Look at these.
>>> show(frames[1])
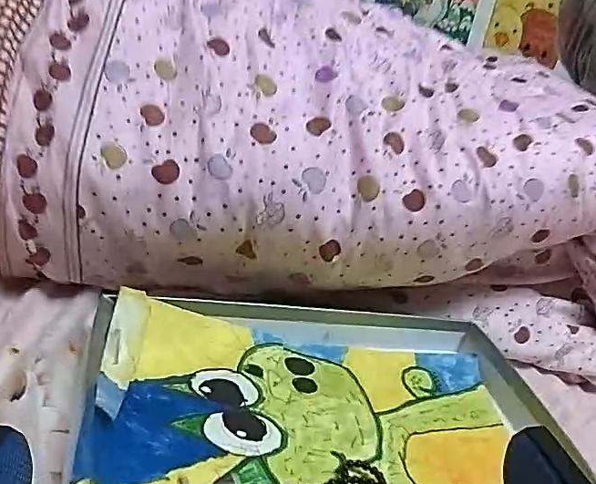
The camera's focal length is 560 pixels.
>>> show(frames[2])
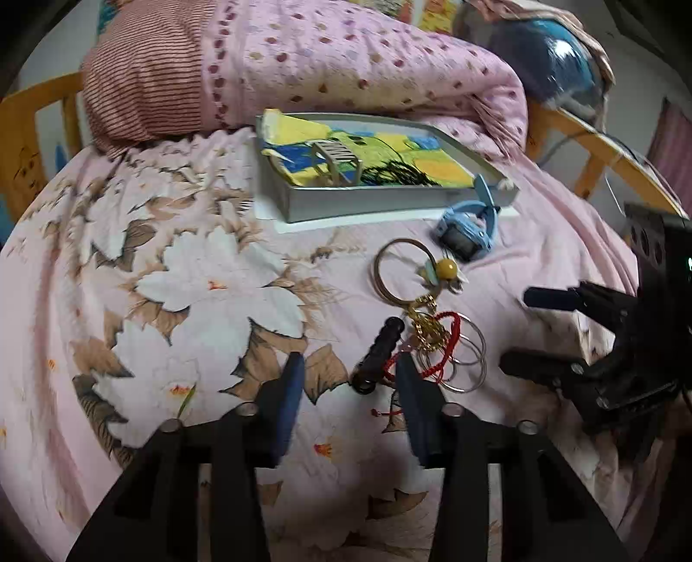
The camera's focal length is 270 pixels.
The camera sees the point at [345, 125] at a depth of 39.3 cm.
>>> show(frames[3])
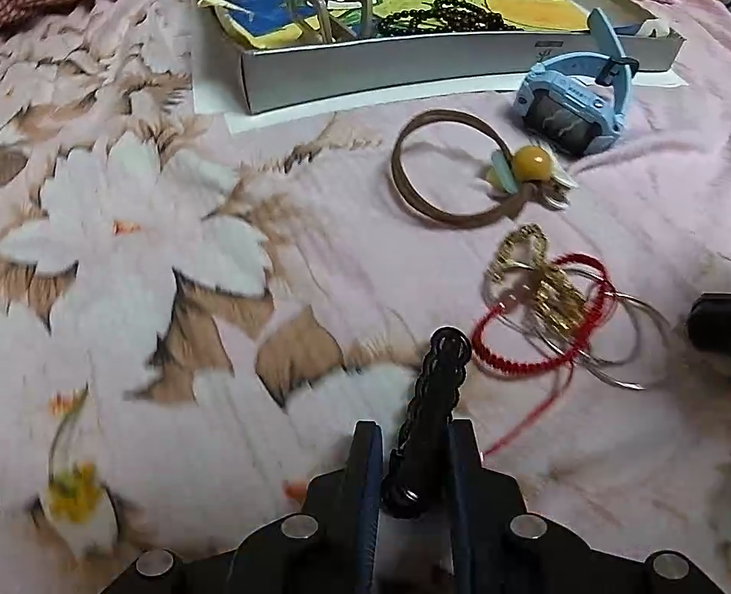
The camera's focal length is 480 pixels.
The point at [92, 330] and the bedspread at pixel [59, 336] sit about 1.4 cm from each other.
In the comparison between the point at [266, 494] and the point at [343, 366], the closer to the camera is the point at [266, 494].
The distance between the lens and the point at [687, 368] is 14.4 cm.
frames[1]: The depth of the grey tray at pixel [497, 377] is 47.6 cm.
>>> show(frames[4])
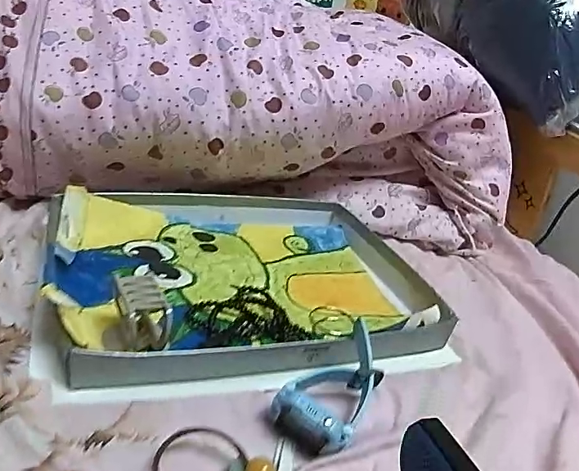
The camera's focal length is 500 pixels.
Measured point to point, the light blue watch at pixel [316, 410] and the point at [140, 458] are 11.1 cm apart.
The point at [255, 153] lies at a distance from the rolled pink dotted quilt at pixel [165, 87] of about 12.0 cm.
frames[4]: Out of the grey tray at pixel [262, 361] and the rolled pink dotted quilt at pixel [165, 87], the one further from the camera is the rolled pink dotted quilt.
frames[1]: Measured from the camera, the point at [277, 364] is 44.0 cm away.
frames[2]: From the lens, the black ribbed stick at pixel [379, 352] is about 14.8 cm away.
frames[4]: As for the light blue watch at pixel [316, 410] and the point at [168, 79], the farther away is the point at [168, 79].
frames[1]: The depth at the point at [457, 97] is 48.6 cm.
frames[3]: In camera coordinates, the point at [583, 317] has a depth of 15.6 cm.
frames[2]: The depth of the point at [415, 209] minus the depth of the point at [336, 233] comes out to 4.7 cm.
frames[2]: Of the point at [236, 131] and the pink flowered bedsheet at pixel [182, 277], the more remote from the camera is the point at [236, 131].
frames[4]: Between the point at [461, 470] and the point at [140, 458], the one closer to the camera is the point at [461, 470].
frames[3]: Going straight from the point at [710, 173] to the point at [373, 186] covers 20.4 cm.
